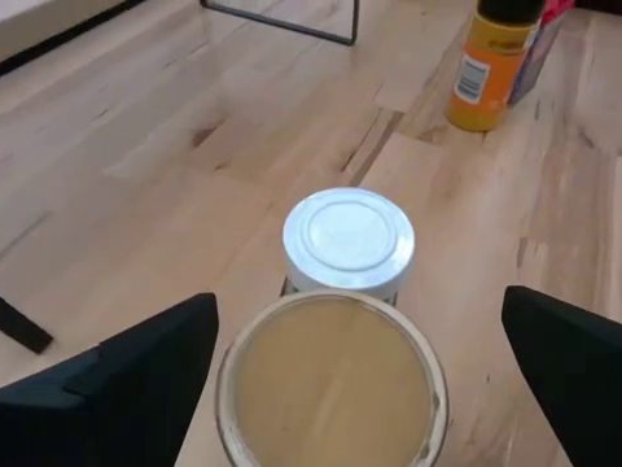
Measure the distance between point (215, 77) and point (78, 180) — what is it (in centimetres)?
16.4

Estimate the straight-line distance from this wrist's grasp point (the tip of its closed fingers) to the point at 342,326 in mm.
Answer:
12

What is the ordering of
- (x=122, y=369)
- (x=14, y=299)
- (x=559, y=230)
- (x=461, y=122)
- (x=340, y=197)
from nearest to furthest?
(x=122, y=369) < (x=340, y=197) < (x=14, y=299) < (x=559, y=230) < (x=461, y=122)

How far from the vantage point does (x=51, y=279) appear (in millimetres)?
255

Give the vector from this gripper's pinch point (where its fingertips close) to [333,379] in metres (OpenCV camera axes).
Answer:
(-0.006, 0.019, 0.004)

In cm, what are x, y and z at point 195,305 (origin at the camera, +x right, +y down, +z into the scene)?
(-2.6, 1.6, 9.3)

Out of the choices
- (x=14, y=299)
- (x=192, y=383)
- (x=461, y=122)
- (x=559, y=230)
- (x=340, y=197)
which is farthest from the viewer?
(x=461, y=122)

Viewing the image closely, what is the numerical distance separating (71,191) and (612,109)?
18.17 inches

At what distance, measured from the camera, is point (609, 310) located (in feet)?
0.804

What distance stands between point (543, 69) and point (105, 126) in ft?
1.380

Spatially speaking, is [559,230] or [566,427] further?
[559,230]

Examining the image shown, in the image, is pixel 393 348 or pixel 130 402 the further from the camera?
pixel 393 348

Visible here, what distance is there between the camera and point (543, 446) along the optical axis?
0.197m

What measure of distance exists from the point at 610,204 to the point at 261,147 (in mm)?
266

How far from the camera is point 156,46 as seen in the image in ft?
1.438

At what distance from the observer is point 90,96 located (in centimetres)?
37.9

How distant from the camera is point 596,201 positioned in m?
0.303

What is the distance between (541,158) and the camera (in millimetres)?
332

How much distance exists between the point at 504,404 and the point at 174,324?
19.2 cm

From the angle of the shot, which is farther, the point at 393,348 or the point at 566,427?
the point at 393,348

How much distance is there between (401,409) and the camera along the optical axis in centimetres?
10.4

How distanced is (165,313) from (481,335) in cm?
19.7

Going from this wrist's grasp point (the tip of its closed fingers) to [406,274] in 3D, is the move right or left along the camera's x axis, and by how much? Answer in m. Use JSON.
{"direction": "right", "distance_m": 0.019}

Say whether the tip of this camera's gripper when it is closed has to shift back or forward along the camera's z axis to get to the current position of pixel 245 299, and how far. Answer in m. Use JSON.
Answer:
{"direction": "forward", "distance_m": 0.139}

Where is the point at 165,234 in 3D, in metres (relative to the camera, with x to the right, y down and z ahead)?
(-0.096, 0.000, 0.279)

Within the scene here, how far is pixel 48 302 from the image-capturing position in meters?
0.245

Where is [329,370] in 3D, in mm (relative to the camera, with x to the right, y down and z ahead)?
(5, 37, 115)
